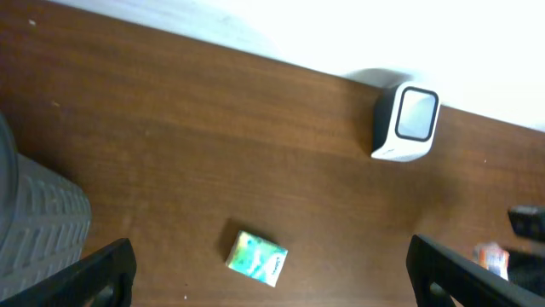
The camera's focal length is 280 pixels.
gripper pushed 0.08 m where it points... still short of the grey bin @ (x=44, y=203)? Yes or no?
Yes.
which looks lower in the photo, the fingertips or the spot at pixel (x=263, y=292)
The spot at pixel (x=263, y=292).
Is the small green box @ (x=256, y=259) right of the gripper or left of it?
left
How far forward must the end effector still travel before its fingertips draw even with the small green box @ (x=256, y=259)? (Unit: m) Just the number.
0.212
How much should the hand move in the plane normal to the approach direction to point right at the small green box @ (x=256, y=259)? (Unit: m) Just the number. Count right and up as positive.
(-0.023, -0.231)
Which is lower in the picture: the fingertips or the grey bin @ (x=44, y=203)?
The fingertips.
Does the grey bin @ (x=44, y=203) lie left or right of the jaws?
left
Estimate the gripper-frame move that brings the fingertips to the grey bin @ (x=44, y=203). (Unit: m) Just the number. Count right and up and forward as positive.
(-0.184, -0.061, 0.110)
